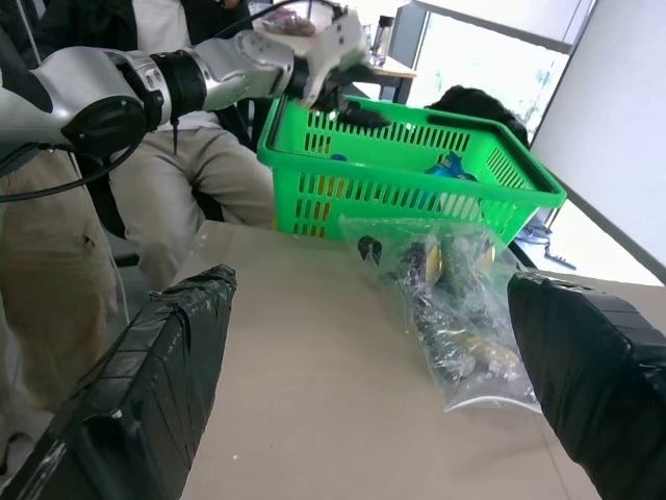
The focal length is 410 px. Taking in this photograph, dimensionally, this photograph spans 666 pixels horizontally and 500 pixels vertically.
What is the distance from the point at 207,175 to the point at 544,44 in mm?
976

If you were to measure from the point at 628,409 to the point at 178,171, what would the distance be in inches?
42.62

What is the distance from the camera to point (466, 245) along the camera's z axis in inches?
17.60

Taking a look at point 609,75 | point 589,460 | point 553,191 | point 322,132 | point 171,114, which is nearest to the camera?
point 589,460

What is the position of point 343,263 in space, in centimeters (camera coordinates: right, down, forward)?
(1.7, 1.6, 52.5)

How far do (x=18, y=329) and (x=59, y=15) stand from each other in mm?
788

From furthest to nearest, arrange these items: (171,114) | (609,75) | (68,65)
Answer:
(609,75)
(171,114)
(68,65)

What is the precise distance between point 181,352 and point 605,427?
7.1 cm

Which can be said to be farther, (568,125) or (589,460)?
(568,125)

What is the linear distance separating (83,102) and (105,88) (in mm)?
20

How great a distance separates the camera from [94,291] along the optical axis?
2.626ft

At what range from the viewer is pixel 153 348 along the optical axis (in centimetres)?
6.3

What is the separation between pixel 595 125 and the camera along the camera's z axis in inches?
34.53

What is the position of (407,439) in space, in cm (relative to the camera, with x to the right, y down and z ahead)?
(6.5, 15.8, 34.4)

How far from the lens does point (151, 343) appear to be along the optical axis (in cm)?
6.3

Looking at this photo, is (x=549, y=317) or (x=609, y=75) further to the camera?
(x=609, y=75)

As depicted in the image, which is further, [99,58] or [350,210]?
[350,210]

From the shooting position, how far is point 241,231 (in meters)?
0.554

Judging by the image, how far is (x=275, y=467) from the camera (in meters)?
0.310

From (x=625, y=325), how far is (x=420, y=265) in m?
0.353

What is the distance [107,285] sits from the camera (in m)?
0.836

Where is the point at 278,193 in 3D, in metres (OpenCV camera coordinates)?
(-0.067, -0.074, 0.530)

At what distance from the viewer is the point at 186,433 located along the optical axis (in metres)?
0.072
